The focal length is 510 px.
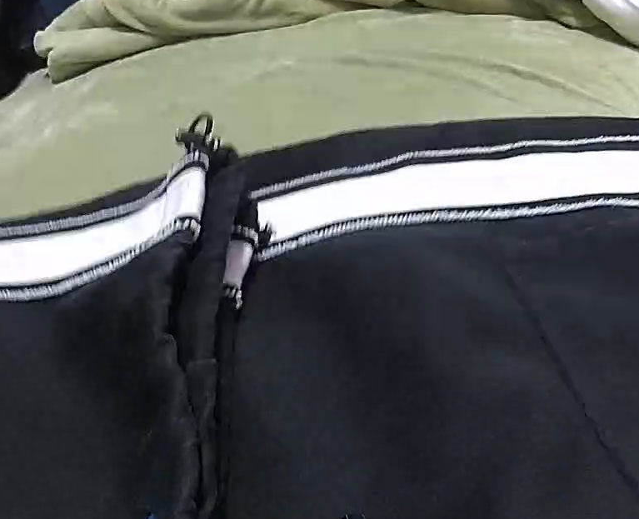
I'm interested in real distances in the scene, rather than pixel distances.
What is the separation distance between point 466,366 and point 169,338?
0.309 feet

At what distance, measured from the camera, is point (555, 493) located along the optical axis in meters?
0.12

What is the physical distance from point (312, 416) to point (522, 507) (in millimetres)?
69

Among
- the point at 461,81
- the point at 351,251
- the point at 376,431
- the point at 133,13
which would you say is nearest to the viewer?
the point at 376,431

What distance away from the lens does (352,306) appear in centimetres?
18.0

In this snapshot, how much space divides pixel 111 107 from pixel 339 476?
473 millimetres

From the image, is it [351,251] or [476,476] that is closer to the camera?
[476,476]

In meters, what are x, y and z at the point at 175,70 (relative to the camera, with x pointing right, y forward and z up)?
(-0.154, 0.552, 0.226)

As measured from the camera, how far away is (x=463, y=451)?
5.33 inches

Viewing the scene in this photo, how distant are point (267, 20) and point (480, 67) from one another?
0.33 m

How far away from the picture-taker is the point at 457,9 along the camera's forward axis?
1.949ft

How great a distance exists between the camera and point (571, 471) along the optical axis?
0.416 feet

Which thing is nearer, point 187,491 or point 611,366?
point 187,491

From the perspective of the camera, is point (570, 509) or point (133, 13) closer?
point (570, 509)

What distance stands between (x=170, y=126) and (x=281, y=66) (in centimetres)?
14.0

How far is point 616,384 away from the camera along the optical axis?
145 millimetres

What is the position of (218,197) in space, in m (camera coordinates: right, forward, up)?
(-0.040, 0.206, 0.026)

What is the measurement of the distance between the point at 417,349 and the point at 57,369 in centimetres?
13.4

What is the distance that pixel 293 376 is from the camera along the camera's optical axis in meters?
0.16

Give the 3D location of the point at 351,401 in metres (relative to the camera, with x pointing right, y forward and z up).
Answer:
(0.010, 0.154, -0.043)

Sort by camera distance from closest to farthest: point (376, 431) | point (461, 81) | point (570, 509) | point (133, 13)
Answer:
point (570, 509) → point (376, 431) → point (461, 81) → point (133, 13)

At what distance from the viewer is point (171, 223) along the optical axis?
0.20 metres

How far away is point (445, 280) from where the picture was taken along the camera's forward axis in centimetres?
18.3
